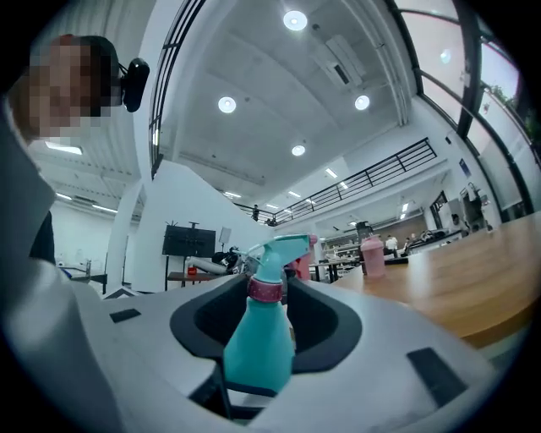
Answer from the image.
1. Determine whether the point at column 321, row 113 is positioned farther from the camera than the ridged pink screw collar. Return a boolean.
true
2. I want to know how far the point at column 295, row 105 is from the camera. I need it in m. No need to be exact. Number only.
3.1
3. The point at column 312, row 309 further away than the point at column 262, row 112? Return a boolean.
false
